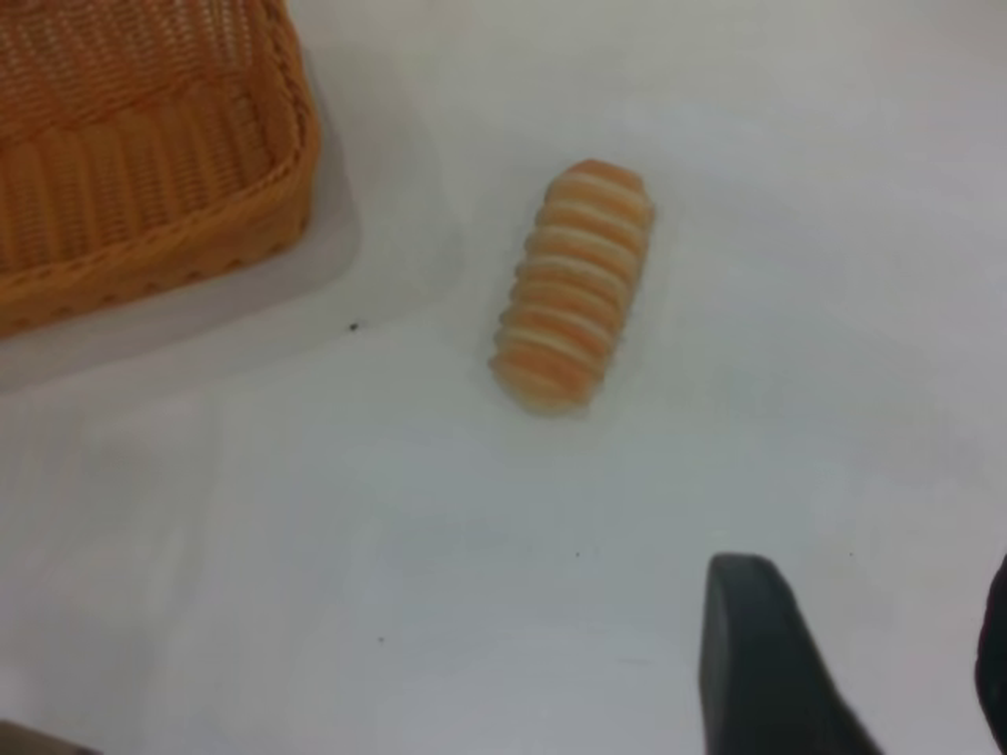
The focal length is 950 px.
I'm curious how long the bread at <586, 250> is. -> 14.7 cm
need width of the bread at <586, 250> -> 6.2 cm
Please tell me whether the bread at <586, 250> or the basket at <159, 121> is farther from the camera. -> The basket
